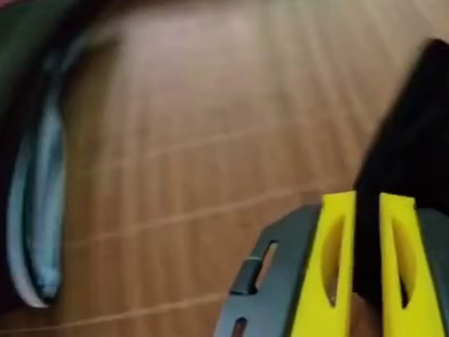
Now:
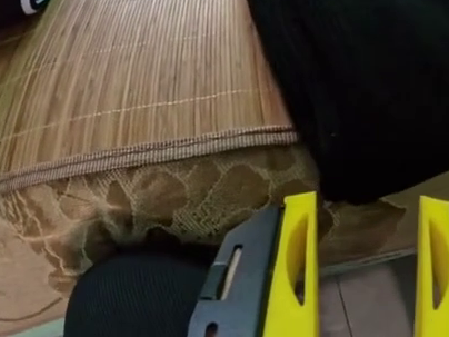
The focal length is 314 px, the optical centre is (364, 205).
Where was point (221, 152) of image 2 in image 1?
out of view
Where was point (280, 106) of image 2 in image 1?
out of view
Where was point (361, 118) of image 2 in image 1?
out of view
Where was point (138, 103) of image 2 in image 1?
out of view
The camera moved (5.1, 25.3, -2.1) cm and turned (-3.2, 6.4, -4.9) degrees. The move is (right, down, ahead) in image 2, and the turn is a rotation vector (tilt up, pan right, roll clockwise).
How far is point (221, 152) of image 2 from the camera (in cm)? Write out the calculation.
In image 1: out of view, so can't triangulate
Estimated depth ≈ 22.2 cm
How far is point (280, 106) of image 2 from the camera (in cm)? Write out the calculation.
In image 1: out of view, so can't triangulate
Estimated depth ≈ 24.3 cm
